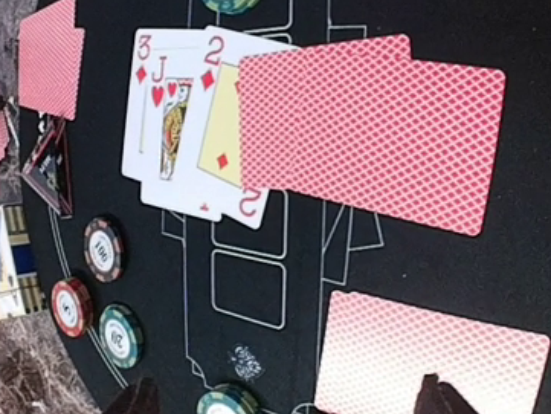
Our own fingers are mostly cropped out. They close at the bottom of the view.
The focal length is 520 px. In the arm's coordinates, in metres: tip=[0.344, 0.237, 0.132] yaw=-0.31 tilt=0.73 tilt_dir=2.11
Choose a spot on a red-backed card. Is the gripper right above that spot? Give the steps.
Red-backed card: pixel (383, 342)
Spot straight below the gripper: (461, 280)
Offset right in the image ≈ -0.033 m
Offset up in the image ≈ -0.032 m
Image right, in the arm's axes = (cos(yaw), sin(yaw)) = (cos(-0.31), sin(-0.31)) = (0.952, -0.305)
Image up, in the arm's axes = (-sin(yaw), cos(yaw)) = (0.305, 0.952)
Move = offset right * image right + offset up * image up = -0.033 * (0.952, -0.305) + (-0.032) * (0.305, 0.952) = (-0.041, -0.020) m
Target = tip + move = (0.344, 0.237) + (-0.041, -0.020) = (0.303, 0.217) m
Length of the move = sqrt((-0.041)^2 + (-0.020)^2) = 0.046 m
Lined up (within 0.02 m)? 0.046 >= 0.02, so no
